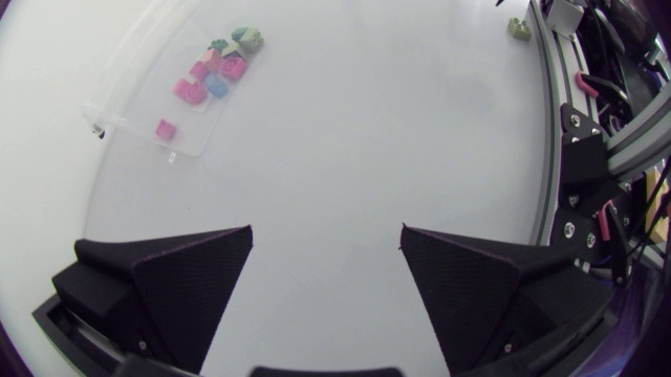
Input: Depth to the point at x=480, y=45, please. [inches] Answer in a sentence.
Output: It's 9.7 inches away.
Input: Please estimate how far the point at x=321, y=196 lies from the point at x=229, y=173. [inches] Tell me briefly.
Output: Looks like 5.2 inches.
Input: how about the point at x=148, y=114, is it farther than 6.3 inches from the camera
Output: Yes
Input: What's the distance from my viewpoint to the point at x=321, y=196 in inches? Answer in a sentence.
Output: I'd say 9.8 inches.
